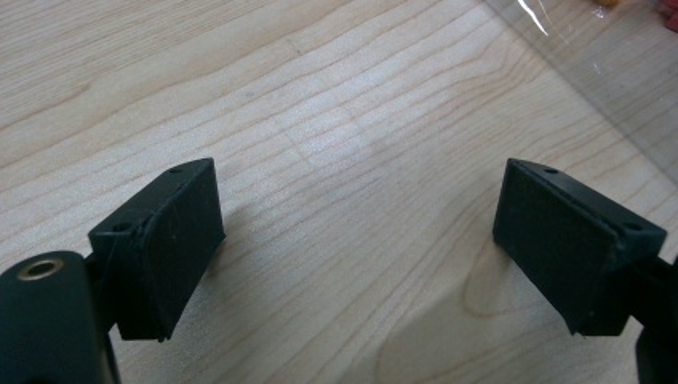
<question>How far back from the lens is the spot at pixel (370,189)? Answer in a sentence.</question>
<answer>The estimated depth of the spot at pixel (370,189) from the camera is 10.8 cm.</answer>
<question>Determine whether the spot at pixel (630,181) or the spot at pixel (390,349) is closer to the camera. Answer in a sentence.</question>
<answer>The nearer to the camera, of the spot at pixel (630,181) and the spot at pixel (390,349), is the spot at pixel (390,349).</answer>
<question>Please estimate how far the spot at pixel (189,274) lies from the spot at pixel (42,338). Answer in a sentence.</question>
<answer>The estimated distance from the spot at pixel (42,338) to the spot at pixel (189,274) is 3.1 cm.</answer>
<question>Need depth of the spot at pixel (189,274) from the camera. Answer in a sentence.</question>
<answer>The spot at pixel (189,274) is at a depth of 7.6 cm.</answer>
